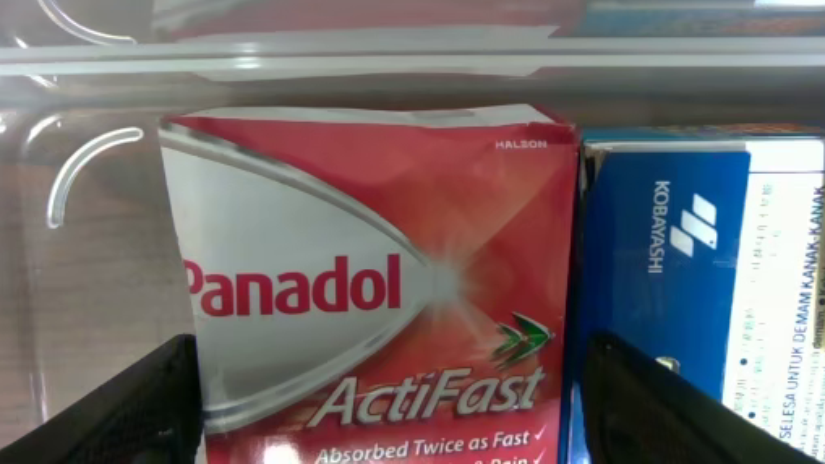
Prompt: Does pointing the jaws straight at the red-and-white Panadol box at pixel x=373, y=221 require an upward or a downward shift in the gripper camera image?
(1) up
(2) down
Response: 1

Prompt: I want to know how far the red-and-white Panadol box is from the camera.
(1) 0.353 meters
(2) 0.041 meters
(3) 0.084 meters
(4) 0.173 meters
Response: 3

